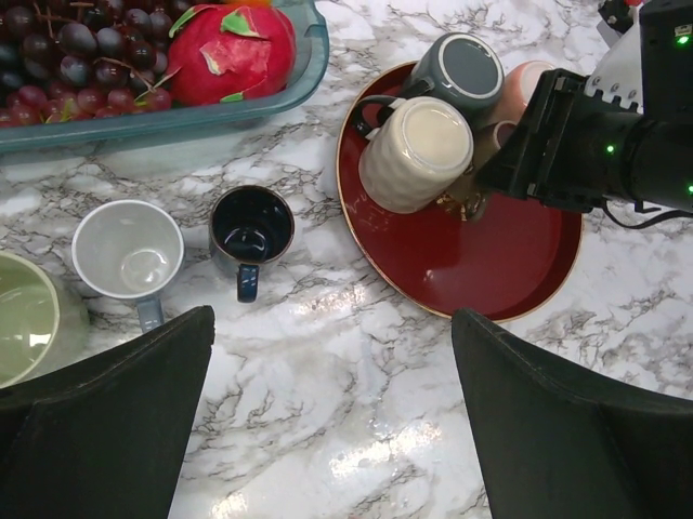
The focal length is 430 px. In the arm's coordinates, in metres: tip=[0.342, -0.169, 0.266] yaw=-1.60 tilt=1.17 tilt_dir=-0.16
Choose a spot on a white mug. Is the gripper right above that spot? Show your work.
White mug: pixel (127, 249)
Spot straight below the gripper: (258, 358)
Gap right in the picture ≈ -0.114 m
Gap up in the picture ≈ 0.086 m
Picture right, in the arm's axes = (cos(yaw), sin(yaw)) = (cos(-1.60), sin(-1.60)) = (-0.029, -1.000)
Picture up, in the arm's axes = (-sin(yaw), cos(yaw)) = (1.000, -0.029)
Move = gap right · picture right + gap up · picture up = -0.114 · (-0.029, -1.000) + 0.086 · (1.000, -0.029) = (0.089, 0.112) m
Goal = tip + move = (0.342, -0.169) + (0.089, 0.112) = (0.431, -0.057) m
Distance to move = √(0.089² + 0.112²) = 0.143 m
Lined up (within 0.02 m)? 0.143 ≥ 0.02, so no
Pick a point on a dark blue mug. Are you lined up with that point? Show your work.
Dark blue mug: pixel (251, 226)
Spot straight below the gripper: (258, 358)
Gap right in the picture ≈ -0.014 m
Gap up in the picture ≈ 0.116 m
Picture right, in the arm's axes = (cos(yaw), sin(yaw)) = (cos(-1.60), sin(-1.60)) = (-0.029, -1.000)
Picture up, in the arm's axes = (-sin(yaw), cos(yaw)) = (1.000, -0.029)
Move = gap right · picture right + gap up · picture up = -0.014 · (-0.029, -1.000) + 0.116 · (1.000, -0.029) = (0.116, 0.011) m
Goal = tip + move = (0.342, -0.169) + (0.116, 0.011) = (0.458, -0.158) m
Distance to move = √(0.116² + 0.011²) = 0.117 m
Lined up (within 0.02 m)? 0.117 ≥ 0.02, so no
